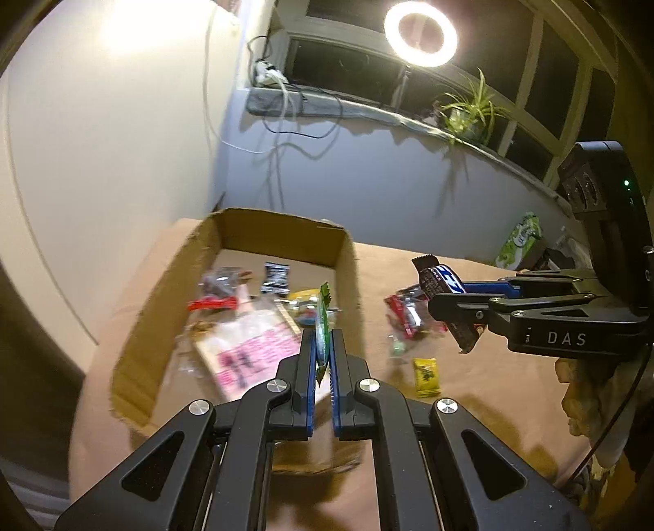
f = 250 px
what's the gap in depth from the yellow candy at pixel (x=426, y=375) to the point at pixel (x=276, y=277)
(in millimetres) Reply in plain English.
Close to 51 millimeters.

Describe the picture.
Two robot grippers hold wrapped items over a round table with an open cardboard box of packets and a few loose snacks, beside a curved window at night.

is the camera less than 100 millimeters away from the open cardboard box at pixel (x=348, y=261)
no

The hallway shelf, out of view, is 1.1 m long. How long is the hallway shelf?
The hallway shelf is 1.1 m long.

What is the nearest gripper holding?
A thin green packet.

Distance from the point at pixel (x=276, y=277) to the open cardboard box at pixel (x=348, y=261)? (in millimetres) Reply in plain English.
I get 83 millimeters.

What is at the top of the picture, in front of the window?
It is a lit ring light.

